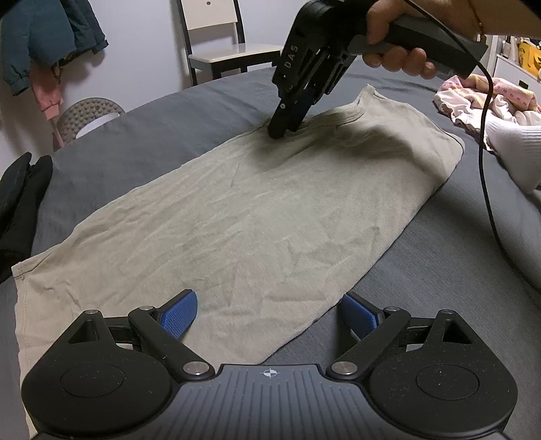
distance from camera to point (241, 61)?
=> 98.8cm
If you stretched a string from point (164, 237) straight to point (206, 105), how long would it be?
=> 25.9cm
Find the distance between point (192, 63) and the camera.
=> 108.7cm
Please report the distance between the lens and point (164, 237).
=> 17.2cm
